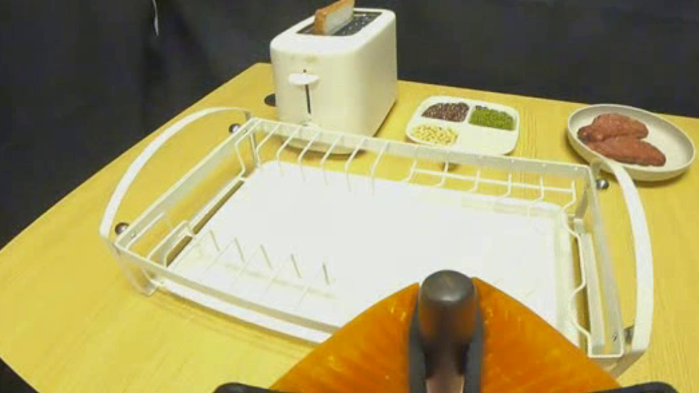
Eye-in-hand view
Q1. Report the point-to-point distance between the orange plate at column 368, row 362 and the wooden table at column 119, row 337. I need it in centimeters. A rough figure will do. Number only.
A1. 31

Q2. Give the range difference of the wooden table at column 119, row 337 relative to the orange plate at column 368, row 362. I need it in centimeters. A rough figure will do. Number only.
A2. 21

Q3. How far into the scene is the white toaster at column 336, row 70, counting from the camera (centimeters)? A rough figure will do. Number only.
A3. 47

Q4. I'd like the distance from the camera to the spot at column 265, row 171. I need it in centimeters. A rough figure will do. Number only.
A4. 52

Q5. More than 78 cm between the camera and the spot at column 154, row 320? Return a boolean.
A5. False

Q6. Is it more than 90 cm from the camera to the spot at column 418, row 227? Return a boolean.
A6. False

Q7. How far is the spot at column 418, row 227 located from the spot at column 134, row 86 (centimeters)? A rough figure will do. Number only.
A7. 78

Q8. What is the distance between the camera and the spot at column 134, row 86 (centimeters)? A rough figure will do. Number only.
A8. 88

